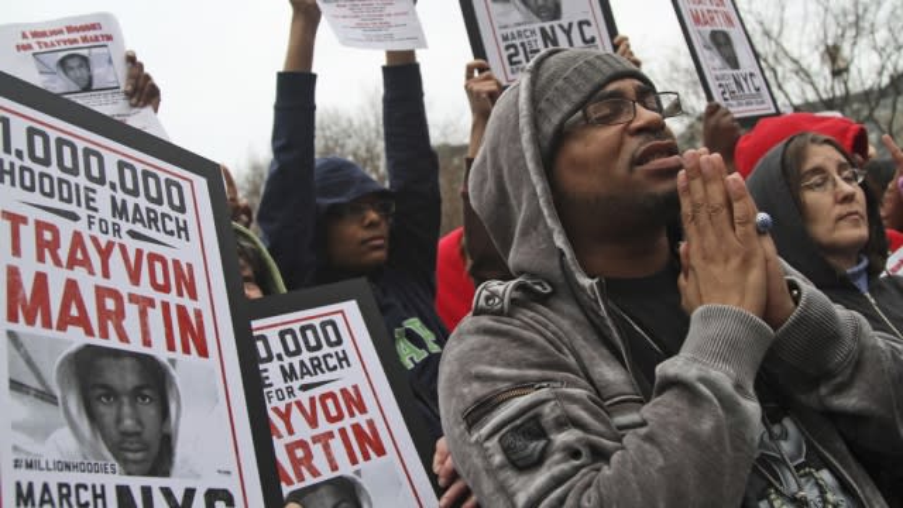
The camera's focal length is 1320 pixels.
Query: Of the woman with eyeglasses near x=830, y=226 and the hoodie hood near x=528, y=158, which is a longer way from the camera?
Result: The woman with eyeglasses.
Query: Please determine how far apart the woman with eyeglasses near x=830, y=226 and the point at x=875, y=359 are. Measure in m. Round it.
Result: 0.6 meters.
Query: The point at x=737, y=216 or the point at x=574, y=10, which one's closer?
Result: The point at x=737, y=216.
